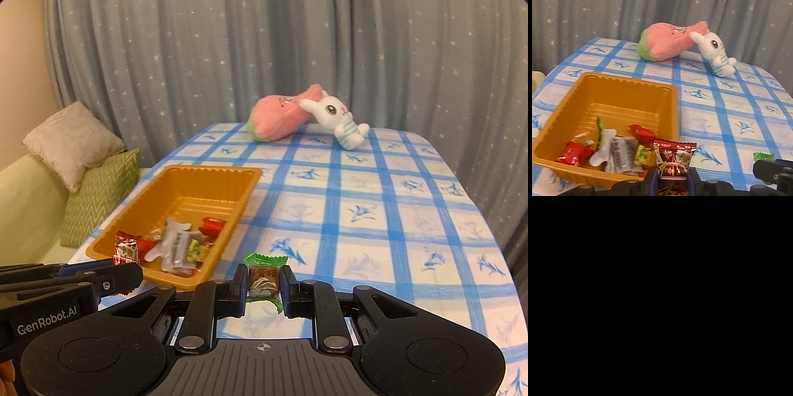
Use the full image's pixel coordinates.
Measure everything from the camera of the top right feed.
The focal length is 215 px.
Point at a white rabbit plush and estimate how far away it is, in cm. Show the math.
Pixel: (716, 52)
Edge pixels: (703, 34), (731, 76)
Span in pixels = √((731 − 703)² + (76 − 34)²) = 50 px
Physical span ≈ 16.3 cm
Depth = focal length × physical span ÷ span in pixels = 215 × 16.3 ÷ 50 = 70.1 cm
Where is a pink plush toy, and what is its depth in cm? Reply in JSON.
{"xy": [670, 42], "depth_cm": 65.9}
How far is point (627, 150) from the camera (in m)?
0.344
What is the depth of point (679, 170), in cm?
15.1
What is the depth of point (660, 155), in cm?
15.9
